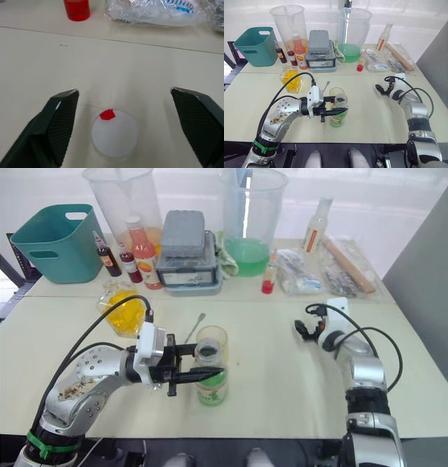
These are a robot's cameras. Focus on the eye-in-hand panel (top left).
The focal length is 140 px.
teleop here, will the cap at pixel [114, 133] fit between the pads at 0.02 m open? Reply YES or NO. NO
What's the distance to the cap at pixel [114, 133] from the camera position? It's about 108 mm away.
